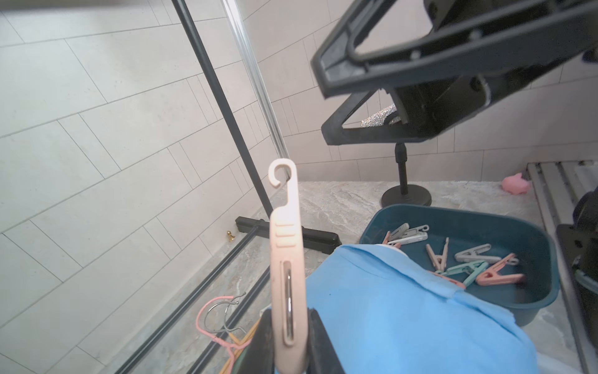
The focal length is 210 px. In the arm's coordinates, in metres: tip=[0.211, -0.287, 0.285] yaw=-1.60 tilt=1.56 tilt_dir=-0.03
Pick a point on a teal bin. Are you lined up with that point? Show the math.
Teal bin: at (518, 240)
Spot straight below the gripper: (290, 314)
Error right in the image: about 0.296 m
Error up in the image: about 0.201 m
Image right, in the arm's axes = (cos(yaw), sin(yaw)) = (cos(-1.60), sin(-1.60)) = (-0.029, -1.000)
Image up, in the arm's axes = (-sin(yaw), cos(yaw)) = (1.000, -0.029)
Move = error right * image right + error up * image up = 0.296 * (-0.029, -1.000) + 0.201 * (1.000, -0.029) = (0.192, -0.302) m
Target = tip + move = (0.211, -0.287) + (0.192, -0.302) = (0.403, -0.589) m
Length of the move = sqrt(0.192^2 + (-0.302)^2) = 0.358 m
Lined up (within 0.02 m)? 0.358 >= 0.02, so no
